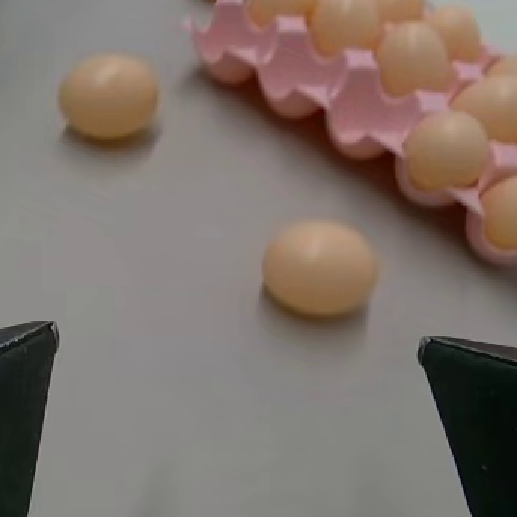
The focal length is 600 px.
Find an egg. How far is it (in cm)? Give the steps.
Pixel: (109, 92)
Endpoints: (59, 97), (157, 97)
Size in the image = 157 - 59 = 98 px
Physical size ≈ 4.6 cm
Depth = focal length · physical size / size in the image = 600 · 4.6 / 98 = 28.2 cm
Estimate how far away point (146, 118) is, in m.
0.291
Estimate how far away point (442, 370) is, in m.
0.096
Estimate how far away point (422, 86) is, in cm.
30.1
